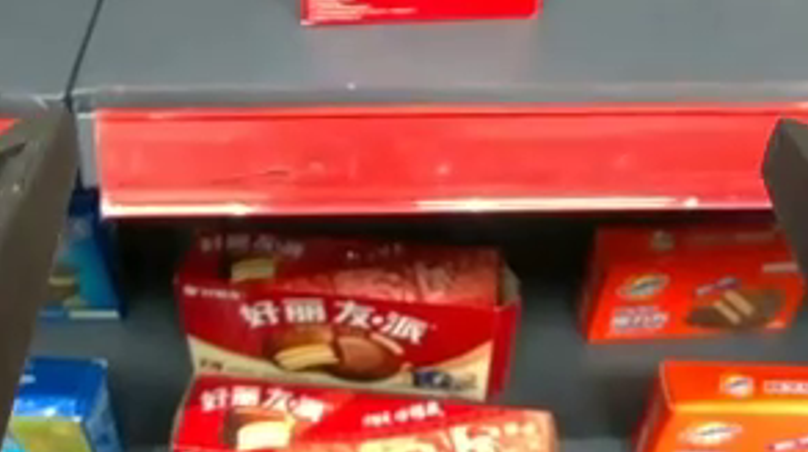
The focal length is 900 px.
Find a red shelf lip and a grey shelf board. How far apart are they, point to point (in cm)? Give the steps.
Red shelf lip: pixel (315, 158), depth ≈ 32.4 cm
Grey shelf board: pixel (712, 6), depth ≈ 36.9 cm
Offset in the image plane ≈ 17.2 cm
Depth offset = 36.9 - 32.4 = 4.5 cm
Straight-line distance = √(offset in the image plane² + depth offset²) = √(17.2² + 4.5²) = 17.8 cm
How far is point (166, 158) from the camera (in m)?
0.320
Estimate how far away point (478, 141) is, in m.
0.326
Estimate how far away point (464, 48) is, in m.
0.347
